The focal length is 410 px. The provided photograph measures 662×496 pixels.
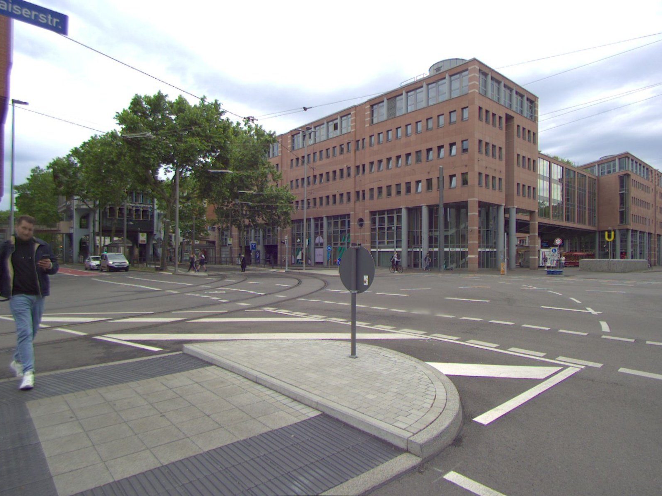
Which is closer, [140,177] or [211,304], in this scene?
[211,304]

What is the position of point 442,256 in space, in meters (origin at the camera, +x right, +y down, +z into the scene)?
(12.08, 0.85, 44.35)

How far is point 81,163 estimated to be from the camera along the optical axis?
5447 centimetres

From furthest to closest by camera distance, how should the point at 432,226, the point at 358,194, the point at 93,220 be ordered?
the point at 93,220 > the point at 358,194 > the point at 432,226

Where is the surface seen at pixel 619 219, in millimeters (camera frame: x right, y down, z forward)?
(53355, -5049, 76677)

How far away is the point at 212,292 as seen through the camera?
14371 mm

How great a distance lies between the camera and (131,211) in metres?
69.8

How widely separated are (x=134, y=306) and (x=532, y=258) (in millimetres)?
48697

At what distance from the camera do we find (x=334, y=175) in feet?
180

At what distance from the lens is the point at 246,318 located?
28.5 ft

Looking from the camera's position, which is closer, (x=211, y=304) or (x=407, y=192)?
(x=211, y=304)

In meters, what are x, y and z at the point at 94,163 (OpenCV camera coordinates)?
(-29.07, -9.94, 49.56)

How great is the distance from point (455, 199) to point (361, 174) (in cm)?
1334

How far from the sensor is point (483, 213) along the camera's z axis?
4486 cm

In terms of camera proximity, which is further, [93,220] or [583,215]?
[583,215]

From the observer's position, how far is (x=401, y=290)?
50.5 feet

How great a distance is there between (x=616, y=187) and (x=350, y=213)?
56639mm

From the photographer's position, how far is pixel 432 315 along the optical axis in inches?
364

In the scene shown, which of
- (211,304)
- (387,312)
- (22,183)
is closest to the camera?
(387,312)

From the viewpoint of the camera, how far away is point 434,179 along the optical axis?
1709 inches

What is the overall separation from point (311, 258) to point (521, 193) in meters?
28.3

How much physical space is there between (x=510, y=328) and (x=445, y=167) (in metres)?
36.7

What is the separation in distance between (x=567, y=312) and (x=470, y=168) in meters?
32.3
